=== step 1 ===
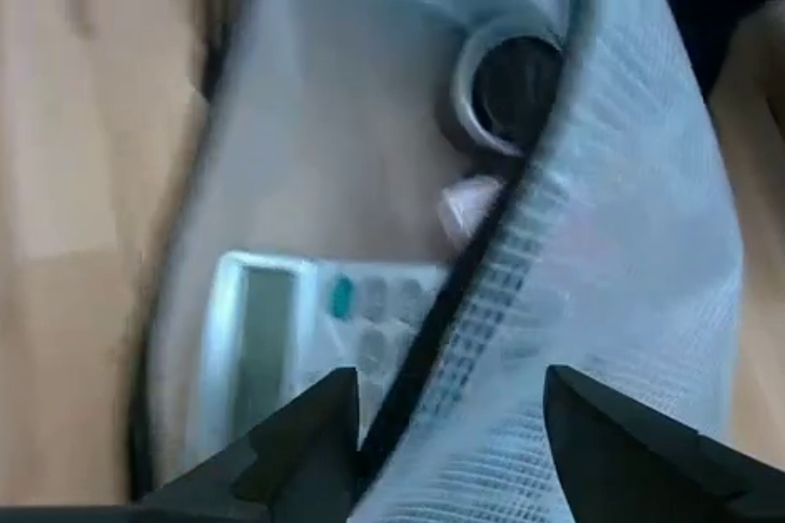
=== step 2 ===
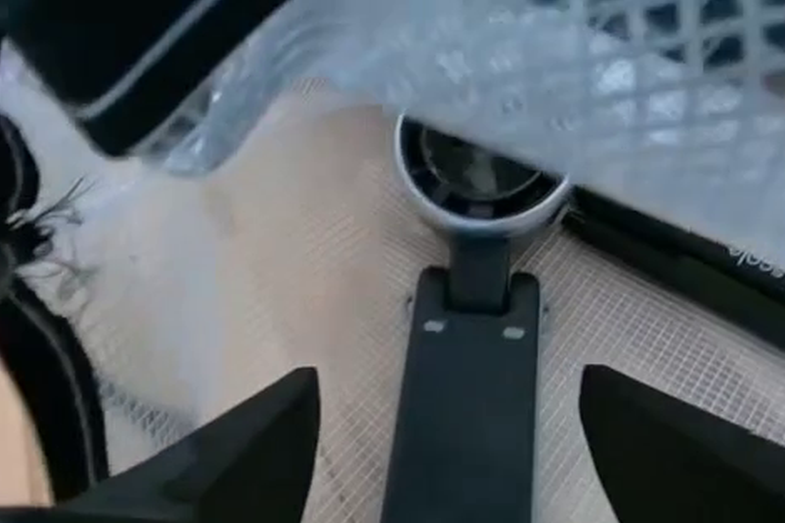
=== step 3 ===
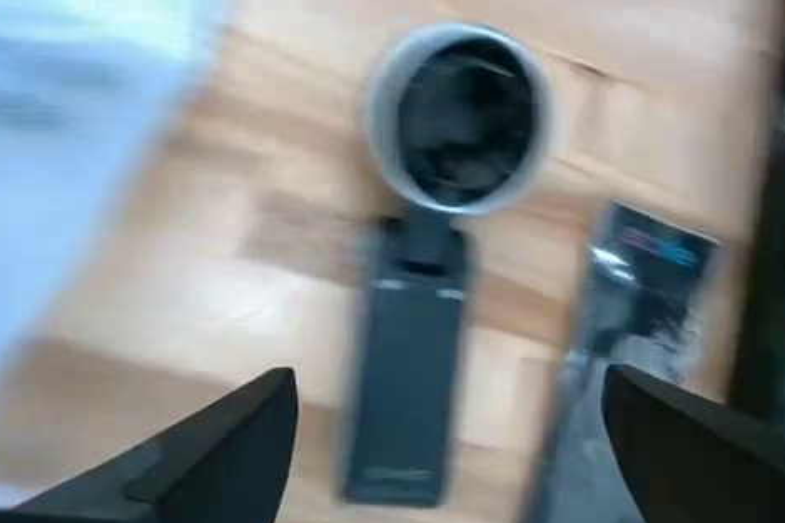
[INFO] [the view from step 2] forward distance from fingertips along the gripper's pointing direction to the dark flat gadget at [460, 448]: 0.03 m
